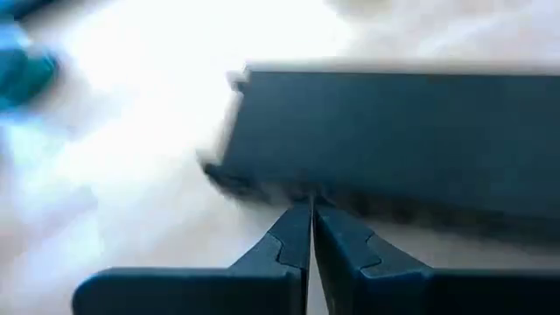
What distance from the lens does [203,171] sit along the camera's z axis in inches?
6.98

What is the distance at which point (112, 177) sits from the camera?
7.71 inches

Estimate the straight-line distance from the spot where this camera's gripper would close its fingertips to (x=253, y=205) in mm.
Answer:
60

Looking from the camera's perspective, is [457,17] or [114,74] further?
[114,74]

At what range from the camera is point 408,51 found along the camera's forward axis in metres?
0.177

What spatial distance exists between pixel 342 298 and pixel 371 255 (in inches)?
0.56

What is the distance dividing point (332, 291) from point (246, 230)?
0.088 meters

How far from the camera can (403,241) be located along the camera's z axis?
136mm

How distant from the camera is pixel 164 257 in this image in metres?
0.163

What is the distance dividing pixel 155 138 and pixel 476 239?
0.654 feet

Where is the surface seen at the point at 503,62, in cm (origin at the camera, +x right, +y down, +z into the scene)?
(12.5, -5.5, 15.8)

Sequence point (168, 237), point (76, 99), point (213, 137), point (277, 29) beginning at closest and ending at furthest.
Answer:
point (168, 237), point (213, 137), point (277, 29), point (76, 99)

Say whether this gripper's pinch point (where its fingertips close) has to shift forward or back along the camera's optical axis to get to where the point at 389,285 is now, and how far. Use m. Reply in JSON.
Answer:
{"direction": "back", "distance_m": 0.065}

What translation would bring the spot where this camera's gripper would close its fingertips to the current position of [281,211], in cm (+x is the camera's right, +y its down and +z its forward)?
(-1.1, 0.9, 4.8)

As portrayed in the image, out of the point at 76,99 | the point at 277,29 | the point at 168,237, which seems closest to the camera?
the point at 168,237

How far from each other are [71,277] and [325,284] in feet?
0.565

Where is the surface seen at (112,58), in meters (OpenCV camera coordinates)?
(-0.150, -0.090, 0.248)

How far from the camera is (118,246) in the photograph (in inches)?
6.81

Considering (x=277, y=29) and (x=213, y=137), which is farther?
(x=277, y=29)

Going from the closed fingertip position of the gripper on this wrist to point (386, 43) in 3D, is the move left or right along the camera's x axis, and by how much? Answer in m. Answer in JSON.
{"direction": "right", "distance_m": 0.057}

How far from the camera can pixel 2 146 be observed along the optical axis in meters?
0.238

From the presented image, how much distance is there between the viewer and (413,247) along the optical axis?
0.441 feet

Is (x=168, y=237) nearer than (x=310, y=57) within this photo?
Yes

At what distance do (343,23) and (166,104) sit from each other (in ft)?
0.461

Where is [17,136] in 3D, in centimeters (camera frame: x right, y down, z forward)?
(-22.5, -2.0, 23.8)

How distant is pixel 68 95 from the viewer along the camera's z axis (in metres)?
0.243

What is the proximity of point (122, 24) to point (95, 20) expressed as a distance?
39mm
